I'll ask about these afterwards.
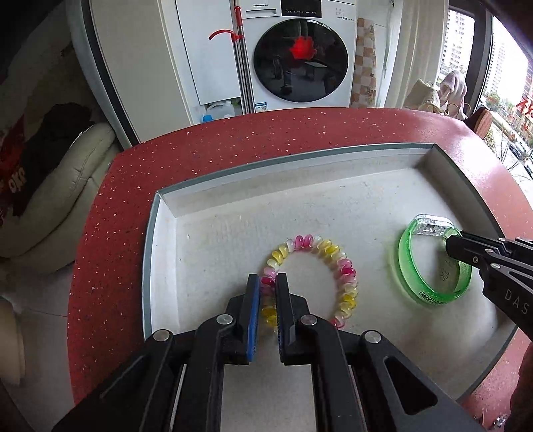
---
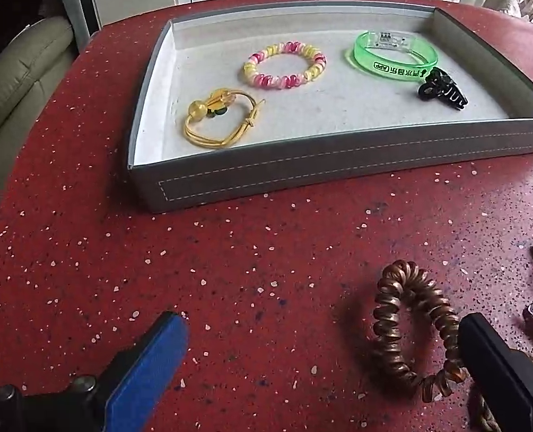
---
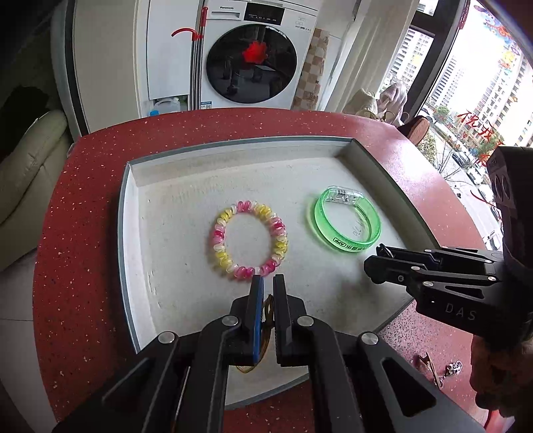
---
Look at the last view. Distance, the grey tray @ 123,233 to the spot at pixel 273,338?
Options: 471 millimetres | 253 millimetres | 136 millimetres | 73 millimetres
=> 136 millimetres
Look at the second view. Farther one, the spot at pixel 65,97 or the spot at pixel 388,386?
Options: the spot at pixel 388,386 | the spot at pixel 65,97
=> the spot at pixel 65,97
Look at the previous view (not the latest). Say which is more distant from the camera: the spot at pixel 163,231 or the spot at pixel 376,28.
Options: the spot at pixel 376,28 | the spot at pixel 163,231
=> the spot at pixel 376,28
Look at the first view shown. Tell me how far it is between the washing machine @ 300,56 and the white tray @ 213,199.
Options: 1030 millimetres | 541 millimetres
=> 1030 millimetres
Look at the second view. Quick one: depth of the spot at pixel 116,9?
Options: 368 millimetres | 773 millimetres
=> 773 millimetres
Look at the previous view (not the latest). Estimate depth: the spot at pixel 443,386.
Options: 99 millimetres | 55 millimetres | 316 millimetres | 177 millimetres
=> 99 millimetres
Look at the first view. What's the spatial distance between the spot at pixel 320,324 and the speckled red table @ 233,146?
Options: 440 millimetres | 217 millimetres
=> 217 millimetres
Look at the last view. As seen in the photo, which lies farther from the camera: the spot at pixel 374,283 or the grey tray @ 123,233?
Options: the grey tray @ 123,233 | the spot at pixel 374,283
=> the spot at pixel 374,283
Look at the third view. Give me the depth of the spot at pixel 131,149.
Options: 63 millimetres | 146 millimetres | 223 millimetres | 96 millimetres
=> 223 millimetres
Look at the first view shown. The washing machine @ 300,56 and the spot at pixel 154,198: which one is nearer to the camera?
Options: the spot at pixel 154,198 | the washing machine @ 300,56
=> the spot at pixel 154,198
